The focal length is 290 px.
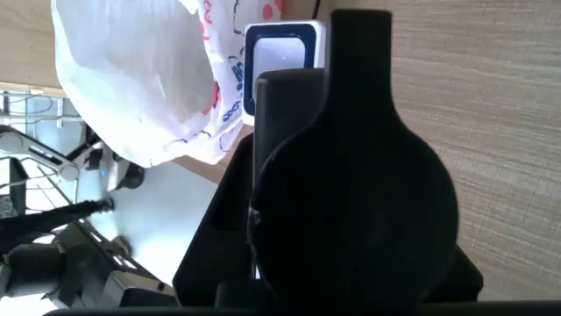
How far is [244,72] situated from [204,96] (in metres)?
0.16

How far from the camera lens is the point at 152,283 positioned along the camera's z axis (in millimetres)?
451

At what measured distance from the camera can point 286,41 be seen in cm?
26.4

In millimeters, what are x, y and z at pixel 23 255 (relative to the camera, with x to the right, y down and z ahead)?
(-425, 159, 472)

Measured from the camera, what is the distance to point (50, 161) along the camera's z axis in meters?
1.72

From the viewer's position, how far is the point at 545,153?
0.672 feet

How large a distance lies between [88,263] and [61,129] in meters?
2.79

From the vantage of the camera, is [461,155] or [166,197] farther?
[166,197]

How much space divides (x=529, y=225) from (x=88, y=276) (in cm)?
60.7

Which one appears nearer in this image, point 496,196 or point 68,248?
point 496,196

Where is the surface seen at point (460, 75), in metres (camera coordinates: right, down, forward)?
(0.149, -0.070, 0.235)

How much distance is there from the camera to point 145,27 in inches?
16.83

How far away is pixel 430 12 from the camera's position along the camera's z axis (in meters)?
0.25

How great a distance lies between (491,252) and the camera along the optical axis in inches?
8.95

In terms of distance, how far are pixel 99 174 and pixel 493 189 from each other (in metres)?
2.29

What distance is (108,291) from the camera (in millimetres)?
449

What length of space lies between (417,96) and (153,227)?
1856 mm

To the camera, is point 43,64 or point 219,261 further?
point 43,64

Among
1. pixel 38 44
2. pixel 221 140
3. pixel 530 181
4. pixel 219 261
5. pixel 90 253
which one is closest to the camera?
pixel 219 261

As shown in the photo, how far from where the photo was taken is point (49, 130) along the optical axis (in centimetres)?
275.1

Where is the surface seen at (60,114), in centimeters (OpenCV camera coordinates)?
(-209.9, -43.0, 272.2)

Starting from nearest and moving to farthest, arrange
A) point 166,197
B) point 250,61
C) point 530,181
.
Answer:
point 530,181 → point 250,61 → point 166,197

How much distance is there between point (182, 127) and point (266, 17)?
185 millimetres
